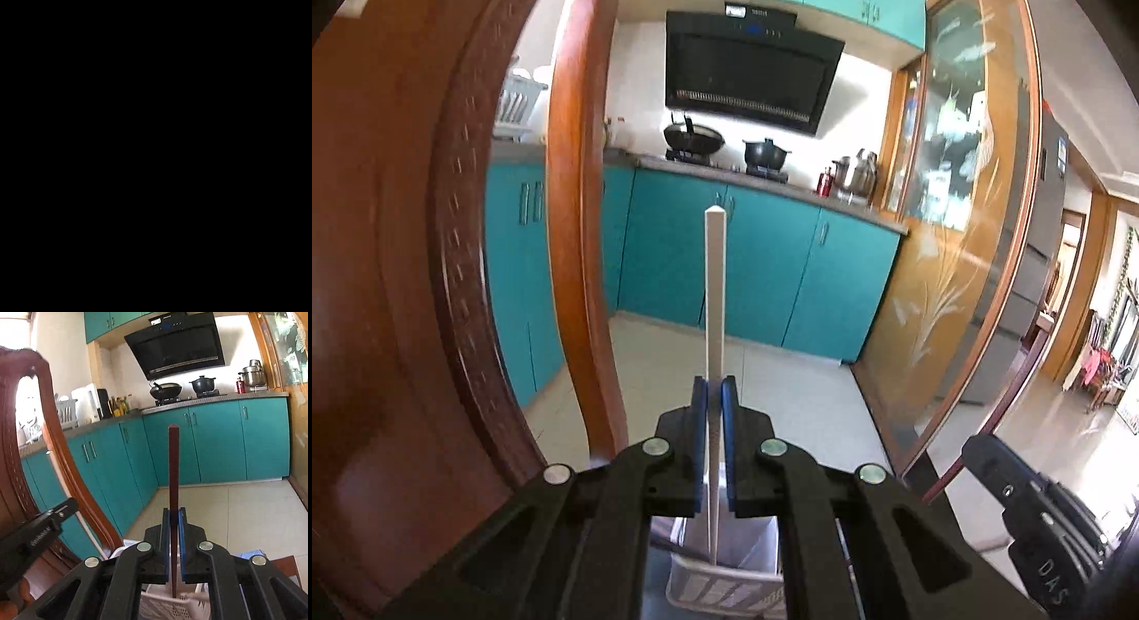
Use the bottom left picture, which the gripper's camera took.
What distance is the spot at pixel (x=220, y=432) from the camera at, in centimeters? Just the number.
131.3
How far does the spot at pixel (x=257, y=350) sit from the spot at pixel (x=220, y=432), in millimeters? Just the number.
1158
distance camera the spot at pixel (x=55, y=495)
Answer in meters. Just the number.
0.671
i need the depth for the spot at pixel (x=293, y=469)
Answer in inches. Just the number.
44.0
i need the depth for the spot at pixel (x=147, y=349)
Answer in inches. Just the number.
58.3
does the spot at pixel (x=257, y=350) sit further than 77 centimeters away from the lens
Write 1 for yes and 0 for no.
1
